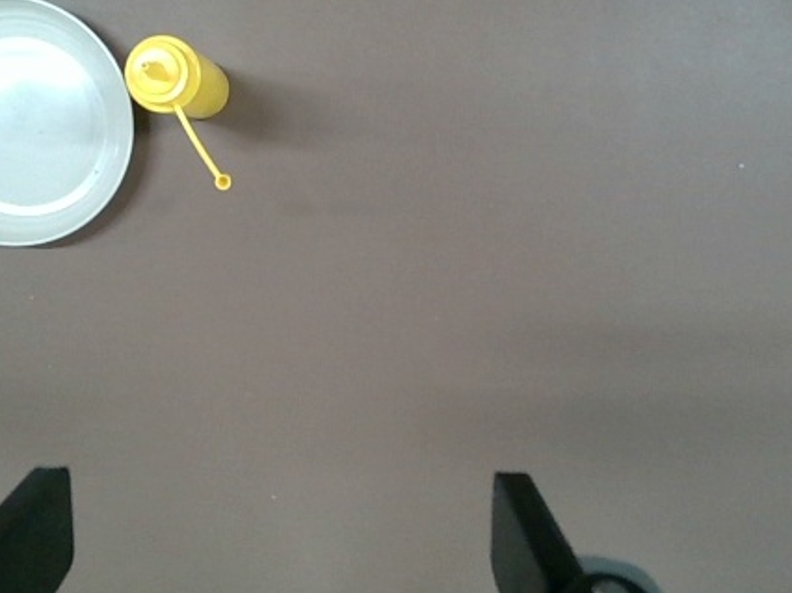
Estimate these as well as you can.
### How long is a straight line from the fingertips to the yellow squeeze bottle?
~32.9 cm

